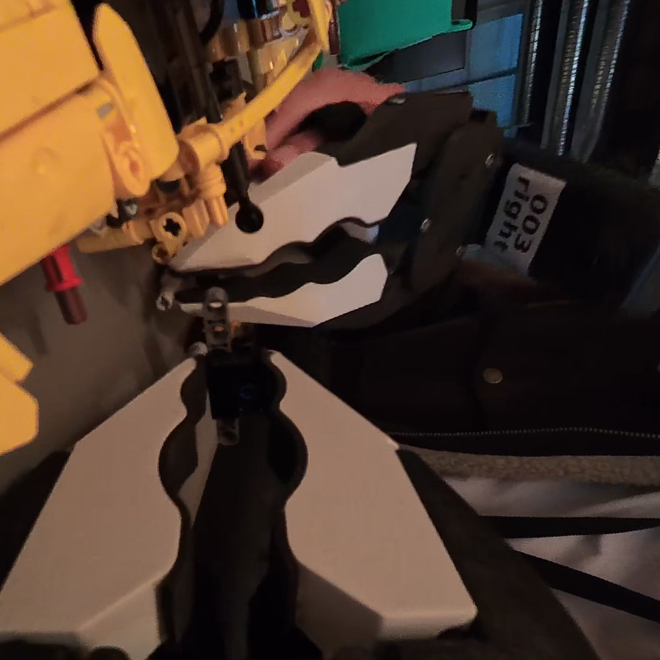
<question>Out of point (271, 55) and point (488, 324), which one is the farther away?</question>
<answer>Measured from the camera, the farther of point (271, 55) and point (488, 324) is point (488, 324).</answer>
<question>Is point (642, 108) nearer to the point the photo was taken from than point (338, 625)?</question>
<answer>Nope.</answer>
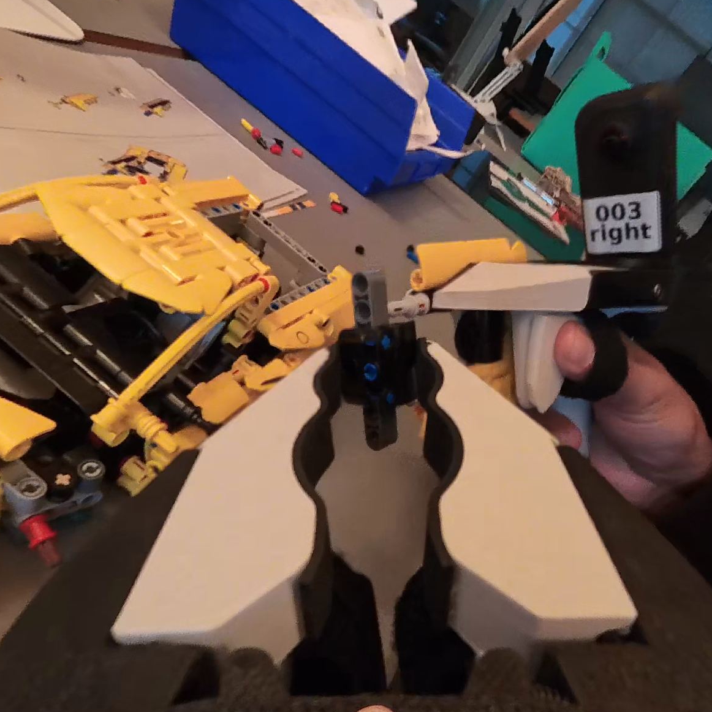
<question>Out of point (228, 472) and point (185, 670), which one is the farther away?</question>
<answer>Measured from the camera, the farther of point (228, 472) and point (185, 670) is point (228, 472).</answer>
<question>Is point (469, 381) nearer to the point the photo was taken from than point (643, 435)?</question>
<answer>Yep.</answer>
